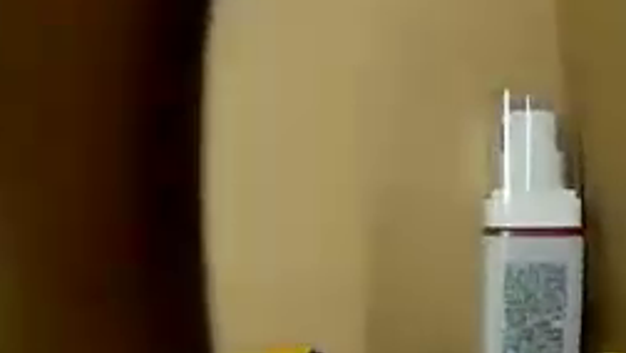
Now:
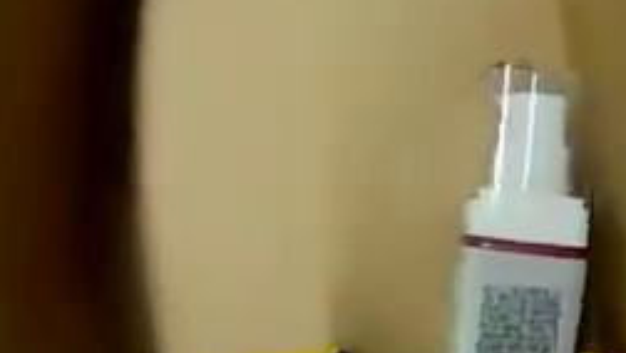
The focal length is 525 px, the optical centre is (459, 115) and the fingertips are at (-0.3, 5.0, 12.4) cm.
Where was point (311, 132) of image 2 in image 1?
[354, 142]
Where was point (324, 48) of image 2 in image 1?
[364, 70]
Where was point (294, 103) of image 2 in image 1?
[340, 116]
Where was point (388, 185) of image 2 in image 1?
[414, 187]
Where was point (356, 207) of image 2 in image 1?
[386, 207]
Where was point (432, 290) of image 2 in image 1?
[455, 272]
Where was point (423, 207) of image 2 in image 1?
[446, 205]
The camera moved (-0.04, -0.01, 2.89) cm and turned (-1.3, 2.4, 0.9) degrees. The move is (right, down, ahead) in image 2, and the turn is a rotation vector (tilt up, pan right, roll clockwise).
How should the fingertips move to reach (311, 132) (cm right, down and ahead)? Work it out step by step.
Match in image 1: (354, 142)
Lens distortion: too large to triangulate
Depth ~ 13.6 cm
Right of the camera = (x - centre x) * depth / focal length = (311 - 459) * 13.6 / 525 = -3.8 cm
Down from the camera = (y - centre y) * depth / focal length = (132 - 115) * 13.6 / 525 = 0.4 cm
From the fingertips = (right, down, depth) - fingertips = (-3.8, 0.4, 13.6) - (-0.3, 5.0, 12.4) = (-3.5, -4.6, 1.2) cm
Between the fingers? no
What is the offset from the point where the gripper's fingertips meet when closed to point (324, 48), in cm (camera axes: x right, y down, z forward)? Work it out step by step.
Match in image 1: (364, 70)
Lens distortion: too large to triangulate
Depth ~ 14.0 cm
Right of the camera = (x - centre x) * depth / focal length = (324 - 459) * 14.0 / 525 = -3.6 cm
Down from the camera = (y - centre y) * depth / focal length = (48 - 115) * 14.0 / 525 = -1.8 cm
From the fingertips = (right, down, depth) - fingertips = (-3.6, -1.8, 14.0) - (-0.3, 5.0, 12.4) = (-3.3, -6.8, 1.6) cm
Between the fingers? no
